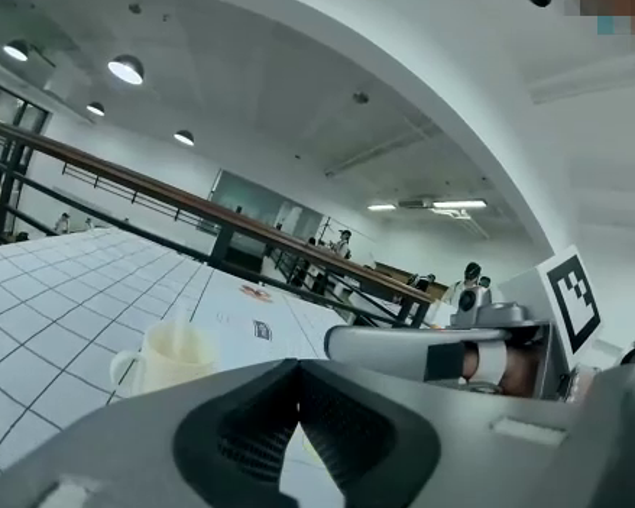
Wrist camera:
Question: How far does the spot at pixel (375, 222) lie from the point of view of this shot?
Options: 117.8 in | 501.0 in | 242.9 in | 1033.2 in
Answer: 242.9 in

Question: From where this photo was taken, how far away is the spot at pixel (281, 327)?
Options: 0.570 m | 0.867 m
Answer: 0.570 m

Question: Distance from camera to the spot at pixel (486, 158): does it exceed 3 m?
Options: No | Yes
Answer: No

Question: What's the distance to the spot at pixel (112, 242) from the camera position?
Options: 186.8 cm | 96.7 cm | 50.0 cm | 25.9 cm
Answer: 50.0 cm

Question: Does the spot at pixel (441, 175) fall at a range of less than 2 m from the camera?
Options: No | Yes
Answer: No

